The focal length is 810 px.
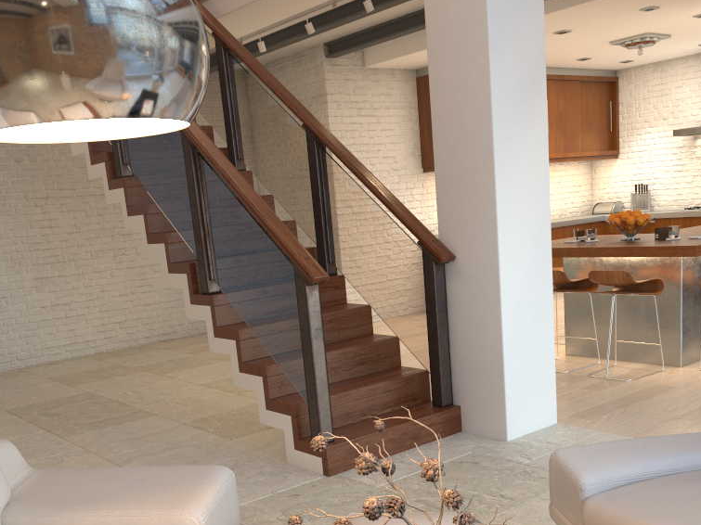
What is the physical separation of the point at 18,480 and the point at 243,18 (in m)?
4.76

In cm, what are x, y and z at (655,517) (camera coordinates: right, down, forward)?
(87, 72, 223)

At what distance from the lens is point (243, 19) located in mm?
6794

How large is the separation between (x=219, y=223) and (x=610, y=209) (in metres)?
8.06

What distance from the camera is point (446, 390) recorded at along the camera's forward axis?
4705 mm

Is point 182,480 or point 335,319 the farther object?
point 335,319

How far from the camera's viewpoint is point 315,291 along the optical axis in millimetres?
4118

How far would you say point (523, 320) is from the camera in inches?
178

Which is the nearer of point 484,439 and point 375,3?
point 484,439

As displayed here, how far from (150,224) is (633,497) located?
3816 mm

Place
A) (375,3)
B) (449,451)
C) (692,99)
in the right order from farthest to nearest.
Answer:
1. (692,99)
2. (375,3)
3. (449,451)

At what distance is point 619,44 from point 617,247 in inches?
168

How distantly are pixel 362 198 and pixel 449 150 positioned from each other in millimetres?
745

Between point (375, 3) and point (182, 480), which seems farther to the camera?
point (375, 3)

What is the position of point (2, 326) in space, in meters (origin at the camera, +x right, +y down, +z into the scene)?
(-3.60, 0.66, 8.36)

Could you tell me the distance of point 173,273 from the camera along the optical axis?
204 inches

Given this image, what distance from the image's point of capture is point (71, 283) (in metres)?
8.81

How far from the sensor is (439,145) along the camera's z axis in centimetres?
464

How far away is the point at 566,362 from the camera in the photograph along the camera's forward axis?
21.0 feet

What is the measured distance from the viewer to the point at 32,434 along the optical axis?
18.2 ft

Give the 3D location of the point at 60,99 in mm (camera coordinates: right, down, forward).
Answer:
(-309, -171, 902)

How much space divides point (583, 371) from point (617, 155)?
20.9 feet

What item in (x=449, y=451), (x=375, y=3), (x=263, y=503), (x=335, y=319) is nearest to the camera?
(x=263, y=503)
